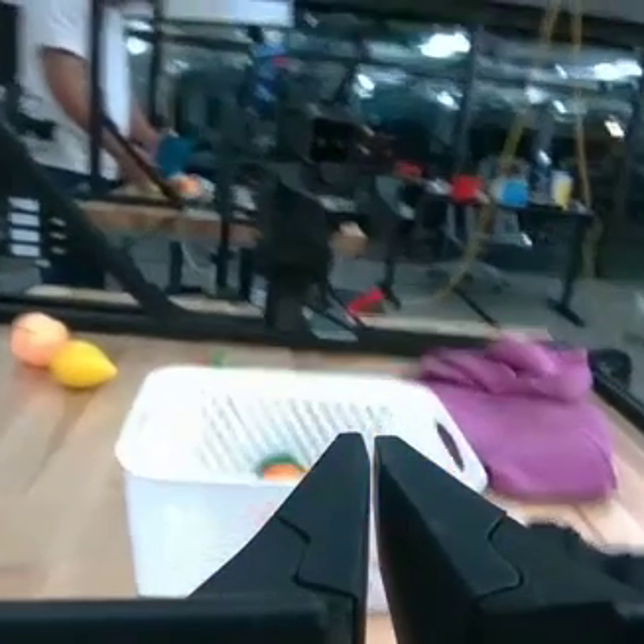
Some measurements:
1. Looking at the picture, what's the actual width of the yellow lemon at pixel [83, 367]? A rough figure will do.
5 centimetres.
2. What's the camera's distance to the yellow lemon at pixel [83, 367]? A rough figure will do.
59 centimetres.
